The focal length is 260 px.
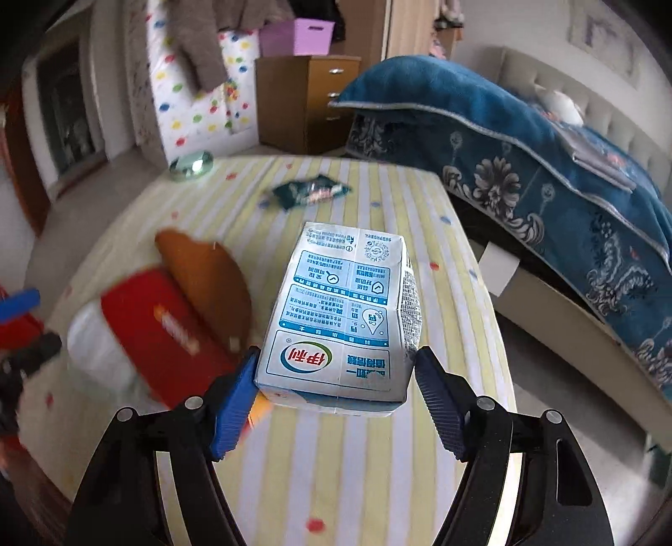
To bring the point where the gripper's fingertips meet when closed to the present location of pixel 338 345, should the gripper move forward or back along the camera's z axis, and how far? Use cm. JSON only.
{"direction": "back", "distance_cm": 2.0}

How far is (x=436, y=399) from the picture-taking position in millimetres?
87

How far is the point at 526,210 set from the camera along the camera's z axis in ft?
1.135

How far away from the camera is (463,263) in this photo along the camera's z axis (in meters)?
0.223

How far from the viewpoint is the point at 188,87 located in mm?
830

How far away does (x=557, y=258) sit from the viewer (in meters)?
0.344

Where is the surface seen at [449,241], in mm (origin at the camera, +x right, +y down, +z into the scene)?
(109, -44, 240)

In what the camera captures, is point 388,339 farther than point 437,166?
No

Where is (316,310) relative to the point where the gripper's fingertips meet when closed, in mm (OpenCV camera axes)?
(-12, -25, -9)

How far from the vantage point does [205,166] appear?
30.3 centimetres

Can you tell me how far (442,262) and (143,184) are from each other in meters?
1.688

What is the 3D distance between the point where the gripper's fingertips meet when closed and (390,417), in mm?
48

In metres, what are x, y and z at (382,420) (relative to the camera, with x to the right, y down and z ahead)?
(0.024, 0.076, 0.131)

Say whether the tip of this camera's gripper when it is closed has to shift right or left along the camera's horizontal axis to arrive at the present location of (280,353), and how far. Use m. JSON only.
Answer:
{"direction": "left", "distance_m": 0.026}

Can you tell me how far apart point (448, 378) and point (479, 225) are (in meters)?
0.449

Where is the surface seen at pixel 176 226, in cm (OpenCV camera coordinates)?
(-17.3, -6.3, 23.1)

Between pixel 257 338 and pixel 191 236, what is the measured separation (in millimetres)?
137

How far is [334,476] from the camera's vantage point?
109 mm

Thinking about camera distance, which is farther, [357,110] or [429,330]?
[357,110]

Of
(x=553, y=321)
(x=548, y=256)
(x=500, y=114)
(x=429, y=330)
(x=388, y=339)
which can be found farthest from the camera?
(x=553, y=321)

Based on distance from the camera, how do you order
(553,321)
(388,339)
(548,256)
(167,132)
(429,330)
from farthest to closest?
(167,132)
(553,321)
(548,256)
(429,330)
(388,339)

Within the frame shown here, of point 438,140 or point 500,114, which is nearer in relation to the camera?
point 500,114

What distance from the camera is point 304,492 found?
0.333ft

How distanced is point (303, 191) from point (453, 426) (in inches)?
9.17

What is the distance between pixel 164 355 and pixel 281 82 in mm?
1418

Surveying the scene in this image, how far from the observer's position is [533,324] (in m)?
0.474

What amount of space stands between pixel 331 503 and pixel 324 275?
123 mm
